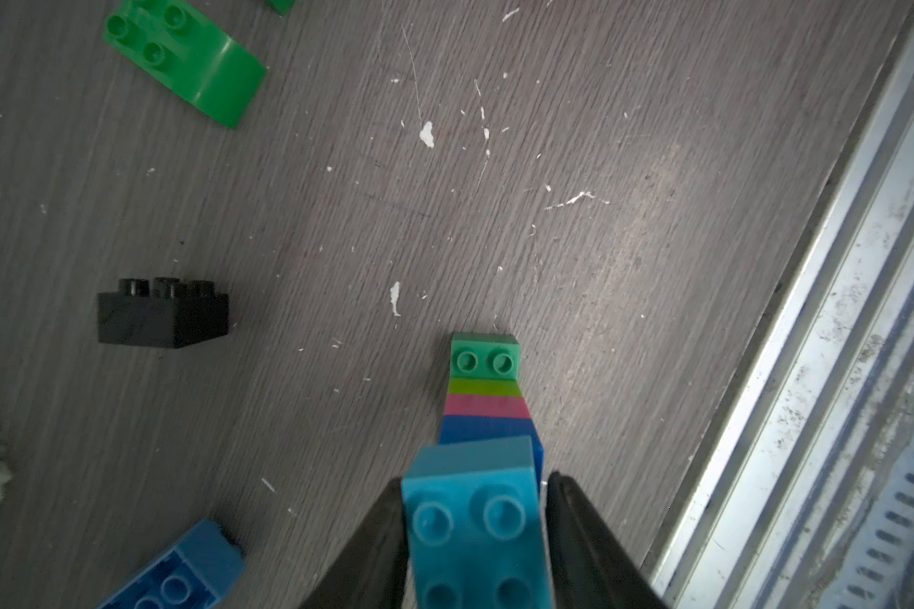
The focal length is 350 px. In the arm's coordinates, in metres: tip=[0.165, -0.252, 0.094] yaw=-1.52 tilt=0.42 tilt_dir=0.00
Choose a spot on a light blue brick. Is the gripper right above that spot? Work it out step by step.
Light blue brick: at (476, 530)
Going straight down, the gripper lands at: (475, 498)
Error right in the image ≈ -0.001 m
Error up in the image ≈ 0.005 m, after correcting for the viewing angle (in raw pixels, the point is below the landing spot)
Image right, in the arm's axes = (cos(yaw), sin(yaw)) = (cos(-1.52), sin(-1.52)) = (0.051, -0.999)
Image up, in the arm's axes = (-sin(yaw), cos(yaw)) = (0.999, 0.051)
Move = error right × image right + error up × image up = -0.001 × (0.051, -0.999) + 0.005 × (0.999, 0.051) = (0.005, 0.001) m
Goal = tip + move = (0.165, -0.252) + (0.005, 0.001) = (0.170, -0.251) m
Distance to move = √(0.005² + 0.001²) = 0.005 m
Lined up (within 0.02 m)? 0.005 < 0.02, so yes
